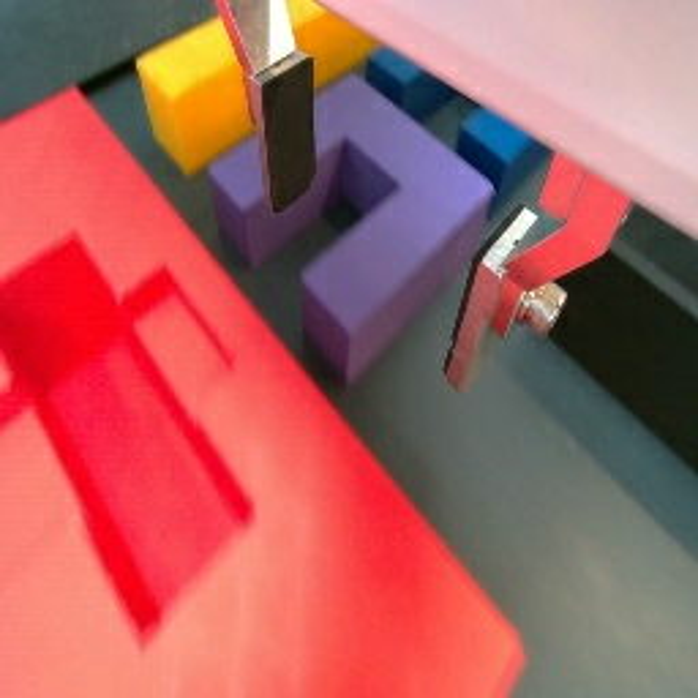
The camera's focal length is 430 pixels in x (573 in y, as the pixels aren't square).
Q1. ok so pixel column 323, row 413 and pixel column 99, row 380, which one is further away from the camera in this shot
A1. pixel column 99, row 380

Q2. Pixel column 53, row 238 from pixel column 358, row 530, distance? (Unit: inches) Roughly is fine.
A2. 5

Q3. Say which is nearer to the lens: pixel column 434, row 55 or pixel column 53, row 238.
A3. pixel column 434, row 55

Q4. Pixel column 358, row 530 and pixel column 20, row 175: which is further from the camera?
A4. pixel column 20, row 175

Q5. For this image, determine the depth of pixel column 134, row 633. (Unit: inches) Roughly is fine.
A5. 4

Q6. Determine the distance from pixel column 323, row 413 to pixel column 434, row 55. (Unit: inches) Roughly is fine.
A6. 3

